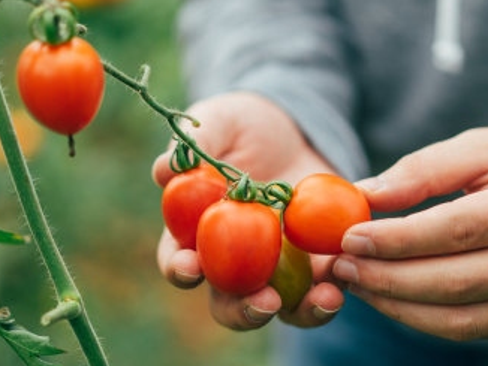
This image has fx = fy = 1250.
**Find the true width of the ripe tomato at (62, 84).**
~0.037 m.

